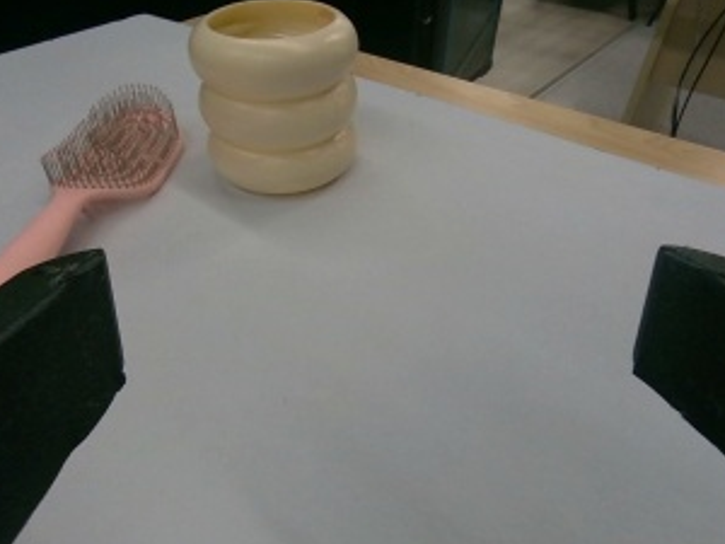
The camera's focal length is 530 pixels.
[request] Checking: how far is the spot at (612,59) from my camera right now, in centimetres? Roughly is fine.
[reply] I'd say 243 centimetres.
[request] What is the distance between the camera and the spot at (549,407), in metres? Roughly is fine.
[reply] Its depth is about 0.23 metres.
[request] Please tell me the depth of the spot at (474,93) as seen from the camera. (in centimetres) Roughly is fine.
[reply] Somewhere near 52 centimetres.
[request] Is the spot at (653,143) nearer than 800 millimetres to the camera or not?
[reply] Yes
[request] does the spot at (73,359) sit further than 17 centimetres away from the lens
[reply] No
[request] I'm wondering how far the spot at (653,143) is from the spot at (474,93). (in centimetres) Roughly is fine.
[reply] About 17 centimetres, straight-line.
